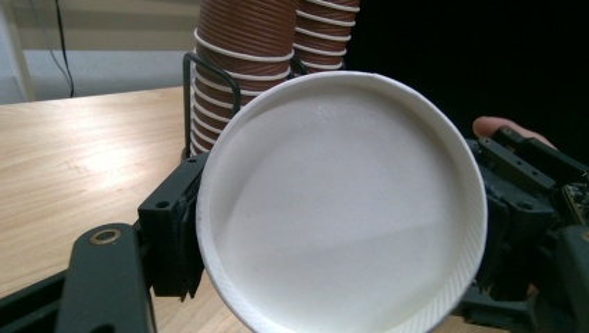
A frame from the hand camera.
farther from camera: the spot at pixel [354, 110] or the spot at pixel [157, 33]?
The spot at pixel [157, 33].
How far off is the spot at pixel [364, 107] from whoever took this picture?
8.1 centimeters.
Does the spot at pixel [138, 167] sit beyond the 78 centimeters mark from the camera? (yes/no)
No.
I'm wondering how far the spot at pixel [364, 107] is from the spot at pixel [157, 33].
171.3 centimeters.
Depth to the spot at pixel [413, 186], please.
8.2 centimeters.
